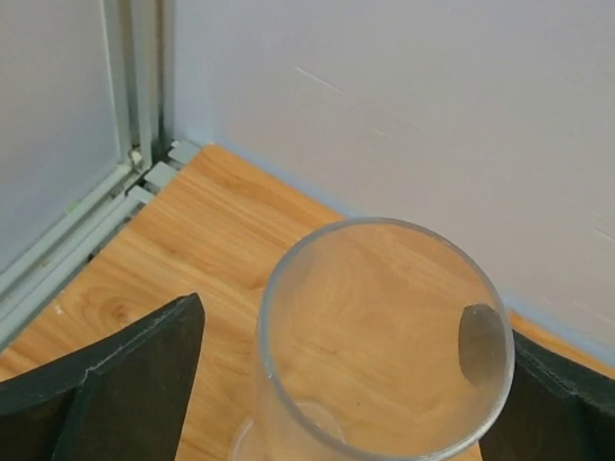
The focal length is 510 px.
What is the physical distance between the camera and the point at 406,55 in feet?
0.94

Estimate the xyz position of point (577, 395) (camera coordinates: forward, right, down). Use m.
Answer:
(0.081, 0.045, 0.027)

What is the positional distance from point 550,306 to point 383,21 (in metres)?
0.23

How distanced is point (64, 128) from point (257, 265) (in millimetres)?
153

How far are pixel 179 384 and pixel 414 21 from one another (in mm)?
222

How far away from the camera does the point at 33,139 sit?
317mm

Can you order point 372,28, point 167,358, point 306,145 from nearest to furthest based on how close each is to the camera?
point 167,358 → point 372,28 → point 306,145

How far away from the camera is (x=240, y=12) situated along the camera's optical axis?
1.038 ft

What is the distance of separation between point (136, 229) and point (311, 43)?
16.6cm

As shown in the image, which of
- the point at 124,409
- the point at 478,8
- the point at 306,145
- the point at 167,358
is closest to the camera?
the point at 124,409

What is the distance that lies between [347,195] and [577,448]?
310 mm

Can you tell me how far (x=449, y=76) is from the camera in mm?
281

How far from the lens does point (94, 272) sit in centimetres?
32.3

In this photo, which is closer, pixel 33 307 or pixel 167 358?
pixel 167 358

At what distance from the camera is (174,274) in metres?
0.33

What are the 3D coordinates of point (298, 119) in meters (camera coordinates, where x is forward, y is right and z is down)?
(0.353, -0.006, -0.075)

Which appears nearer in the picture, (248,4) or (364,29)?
(364,29)

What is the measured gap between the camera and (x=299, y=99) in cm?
34.1

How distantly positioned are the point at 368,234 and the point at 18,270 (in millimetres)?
315

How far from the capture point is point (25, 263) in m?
0.36

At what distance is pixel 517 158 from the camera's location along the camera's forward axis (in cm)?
29.5

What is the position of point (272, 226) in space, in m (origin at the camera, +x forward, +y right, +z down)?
(0.373, -0.025, -0.003)

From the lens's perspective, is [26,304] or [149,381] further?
[26,304]
